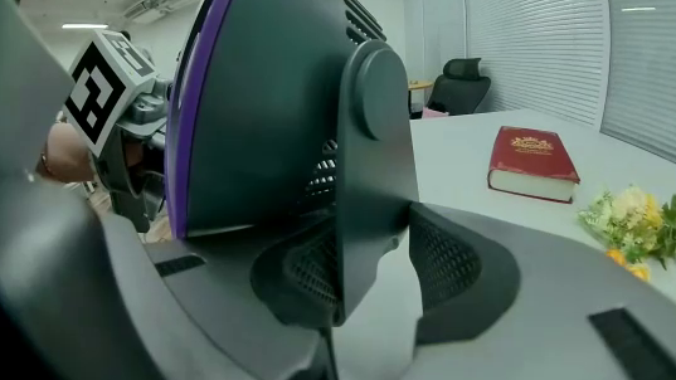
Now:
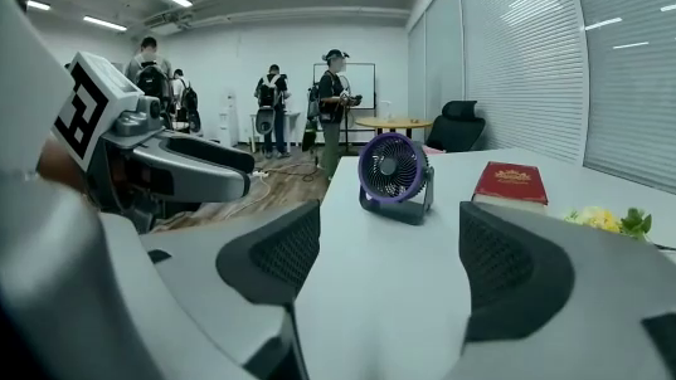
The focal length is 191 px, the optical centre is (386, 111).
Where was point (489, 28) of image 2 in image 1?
out of view
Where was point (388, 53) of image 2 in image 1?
[382, 12]
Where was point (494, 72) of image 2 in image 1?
[499, 26]
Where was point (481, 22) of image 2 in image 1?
out of view
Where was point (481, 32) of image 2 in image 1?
out of view
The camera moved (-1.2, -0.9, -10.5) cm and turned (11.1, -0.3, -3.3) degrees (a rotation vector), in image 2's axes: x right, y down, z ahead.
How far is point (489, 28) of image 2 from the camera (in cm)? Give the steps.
Match in image 1: out of view, so can't triangulate
Depth ~ 127.0 cm
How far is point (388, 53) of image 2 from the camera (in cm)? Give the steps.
Match in image 1: (382, 12)
Lens distortion: small
With the camera's turn undone = (382, 12) rotated by (-11.1, 0.3, 3.3) degrees = (388, 55)
Shift in y = 55 - 53 = 2 px, too small to triangulate
Depth ~ 389.5 cm
